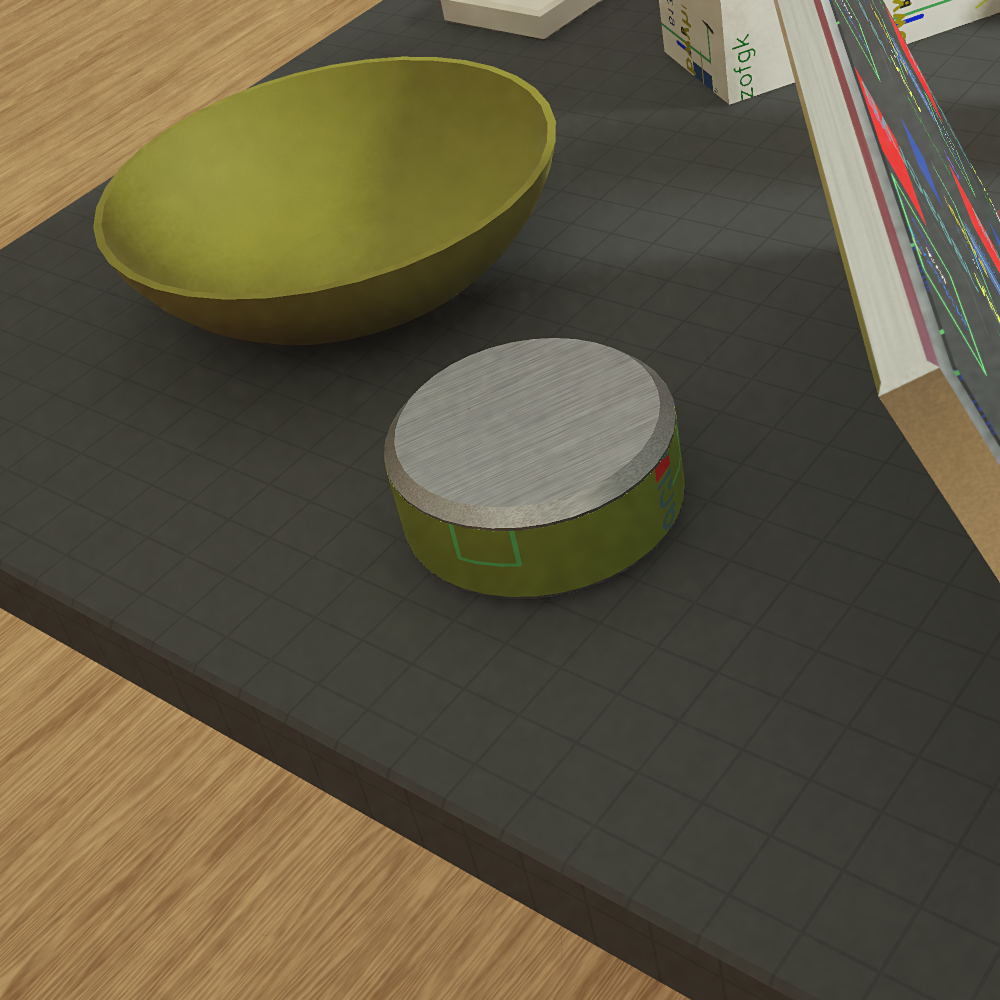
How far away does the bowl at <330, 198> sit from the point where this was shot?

0.604 m

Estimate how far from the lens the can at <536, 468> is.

0.410 m

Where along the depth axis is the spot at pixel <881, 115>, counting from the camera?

0.262 m

